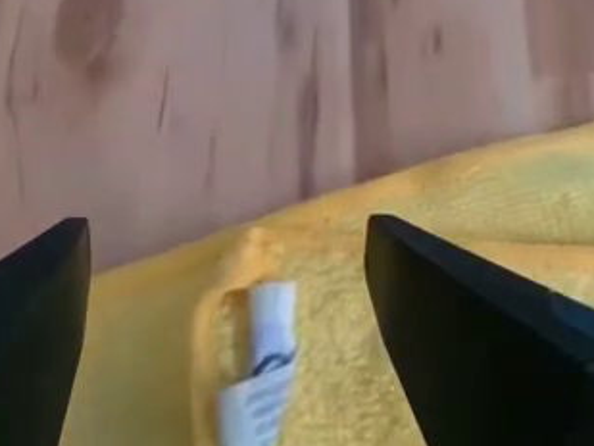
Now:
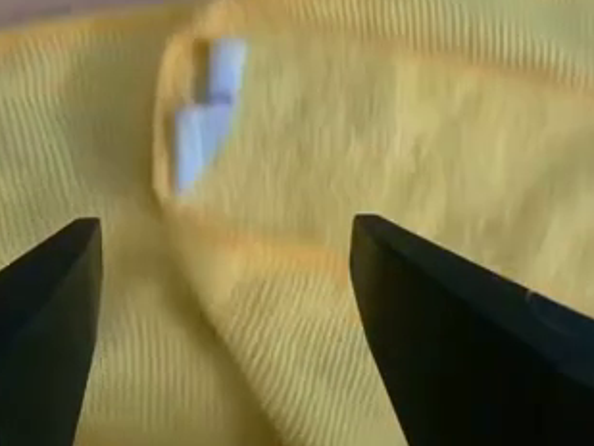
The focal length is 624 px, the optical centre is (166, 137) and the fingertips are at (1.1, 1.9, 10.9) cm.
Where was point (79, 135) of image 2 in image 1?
[106, 436]
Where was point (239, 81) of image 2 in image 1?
[292, 328]
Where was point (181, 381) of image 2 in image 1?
out of view
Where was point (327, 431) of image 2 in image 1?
out of view
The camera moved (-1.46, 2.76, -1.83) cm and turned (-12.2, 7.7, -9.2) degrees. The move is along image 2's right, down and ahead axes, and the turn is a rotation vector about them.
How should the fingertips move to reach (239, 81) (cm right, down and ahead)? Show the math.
Same point in image 1: (292, 328)
Lens distortion: small
Corrected for the turn = (292, 328) rotated by (12.2, -7.7, 9.2) degrees = (183, 198)
Disparity in y = 198 - 81 = 117 px
Pixels from centre = 198 - 137 = 61 px
Depth = (focal length * move down - pixels from centre * move ahead) / disparity = (624 * 2.76 - 61 * (-1.83)) / 117 = (1722.24 - (-111.63)) / 117 = 1833.87 / 117 = 15.7 cm
Right of the camera = (x - centre x) * depth / focal length = (239 - 166) * 15.7 / 624 = 1.8 cm
Down from the camera = (y - centre y) * depth / focal length = (81 - 137) * 15.7 / 624 = -1.4 cm
Offset = (right, down, depth) - fingertips = (1.8, -1.4, 15.7) - (1.1, 1.9, 10.9) = (0.7, -3.3, 4.8) cm
Between the fingers? no
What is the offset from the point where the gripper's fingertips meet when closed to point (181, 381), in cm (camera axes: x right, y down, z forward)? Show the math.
Same point in image 1: out of view, so can't triangulate
Estimated depth ≈ 15.8 cm
Right of the camera = (x - centre x) * depth / focal length = (181 - 166) * 15.8 / 624 = 0.4 cm
Down from the camera = (y - centre y) * depth / focal length = (381 - 137) * 15.8 / 624 = 6.2 cm
Offset = (right, down, depth) - fingertips = (0.4, 6.2, 15.8) - (1.1, 1.9, 10.9) = (-0.7, 4.3, 4.9) cm
Between the fingers? no
